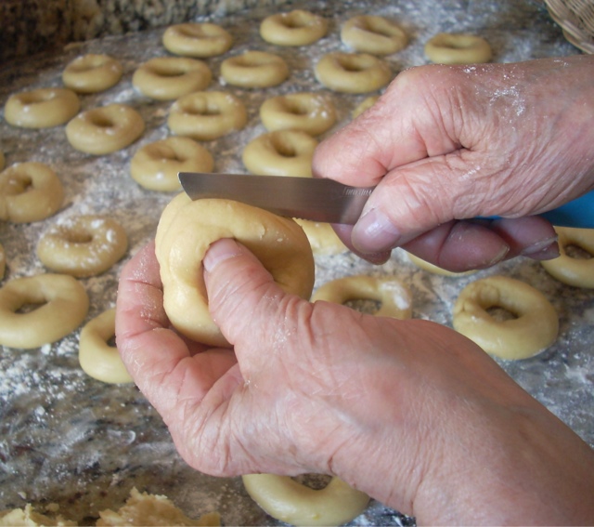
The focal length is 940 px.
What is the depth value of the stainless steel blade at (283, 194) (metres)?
Depth: 0.396 m.
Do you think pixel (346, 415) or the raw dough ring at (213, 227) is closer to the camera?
It's pixel (346, 415).
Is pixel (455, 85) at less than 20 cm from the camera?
No.
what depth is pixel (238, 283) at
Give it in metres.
Depth: 0.341 m.
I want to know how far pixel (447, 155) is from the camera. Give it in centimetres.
I'd estimate 38.9 cm.
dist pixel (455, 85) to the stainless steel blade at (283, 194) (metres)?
~0.085 m
